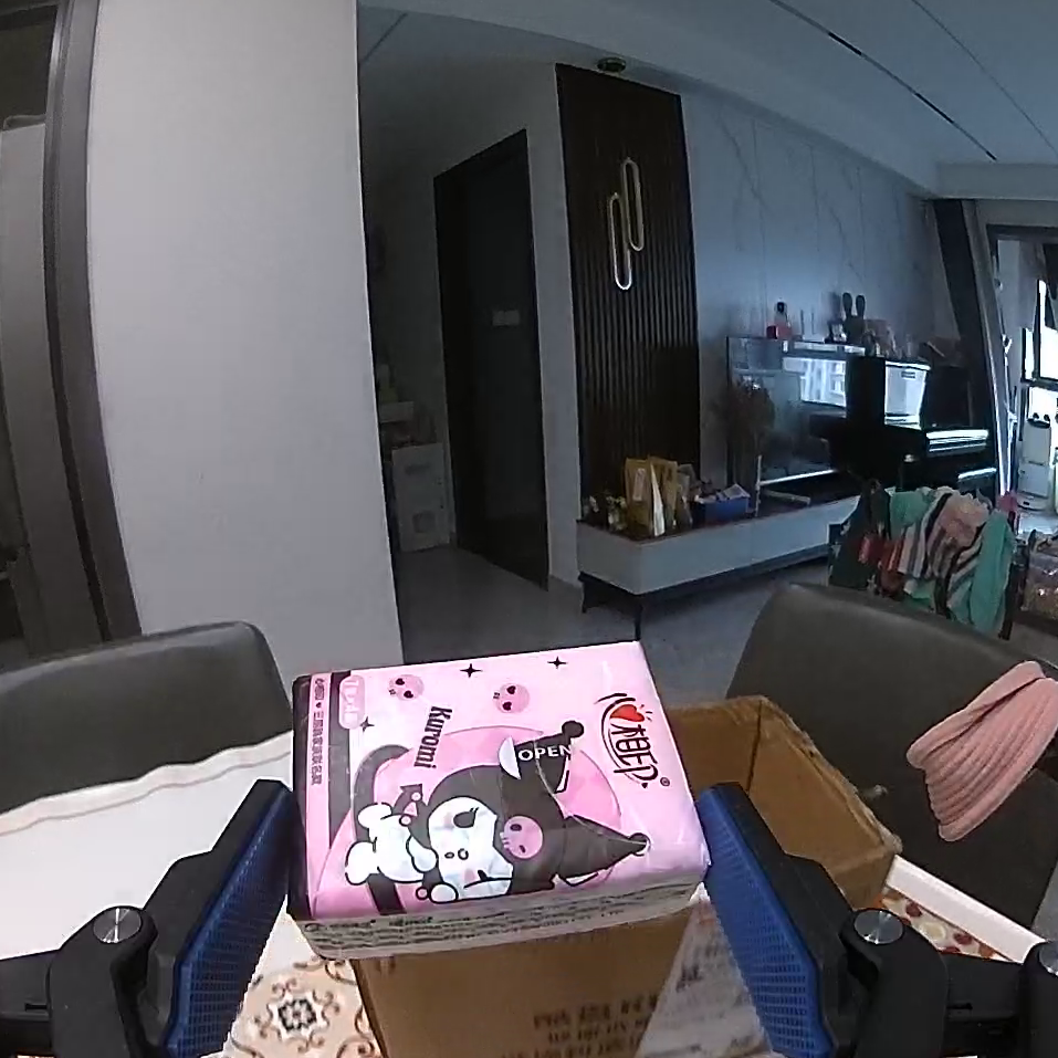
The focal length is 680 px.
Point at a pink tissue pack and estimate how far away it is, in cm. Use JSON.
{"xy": [489, 799], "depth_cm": 11.0}
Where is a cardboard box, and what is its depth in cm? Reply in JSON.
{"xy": [605, 1008], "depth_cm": 25.4}
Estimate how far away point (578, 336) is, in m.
2.484
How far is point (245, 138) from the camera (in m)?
1.084
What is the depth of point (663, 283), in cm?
258.4
